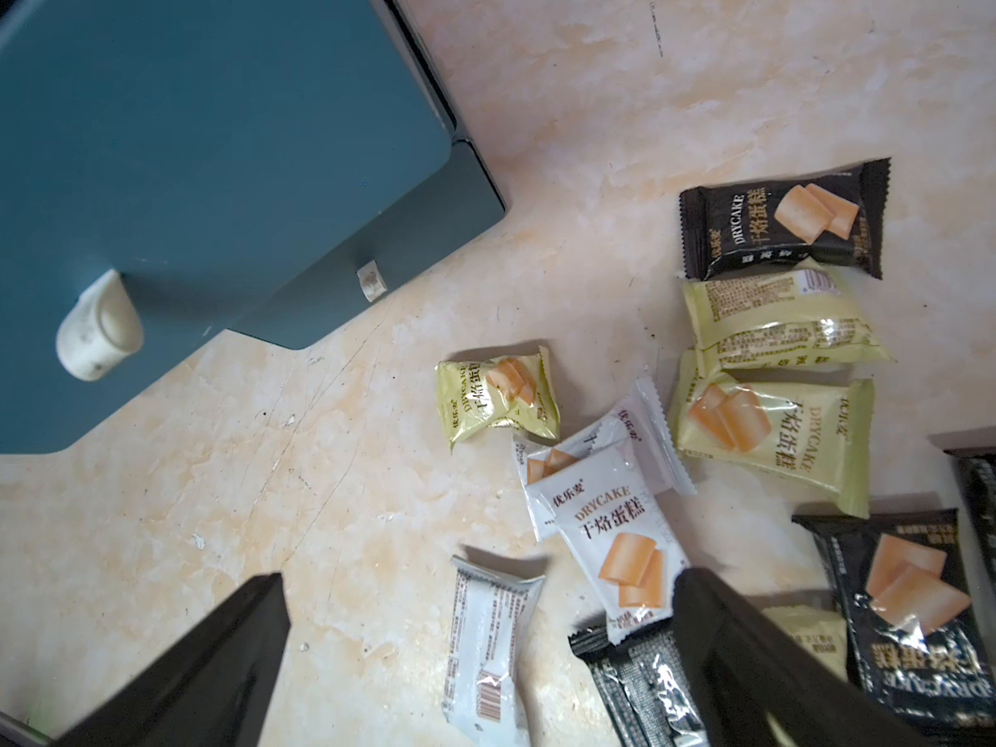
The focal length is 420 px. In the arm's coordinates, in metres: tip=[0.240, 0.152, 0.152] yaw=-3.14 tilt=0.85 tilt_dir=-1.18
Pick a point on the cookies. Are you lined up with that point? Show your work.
Cookies: pixel (623, 541)
Where the gripper would land, going straight down: (572, 556)
Gap right in the image ~ 0.024 m
Gap up in the image ~ 0.007 m
Image right, in the arm's axes = (cos(yaw), sin(yaw)) = (cos(-3.14), sin(-3.14)) = (-1.000, -0.002)
Image up, in the arm's axes = (-sin(yaw), cos(yaw)) = (0.002, -1.000)
Move = gap right * image right + gap up * image up = 0.024 * (-1.000, -0.002) + 0.007 * (0.002, -1.000) = (-0.024, -0.007) m
Goal = tip + move = (0.240, 0.152) + (-0.024, -0.007) = (0.216, 0.145) m
Length of the move = sqrt((-0.024)**2 + (-0.007)**2) = 0.025 m
Lined up (within 0.02 m)? 0.025 >= 0.02, so no
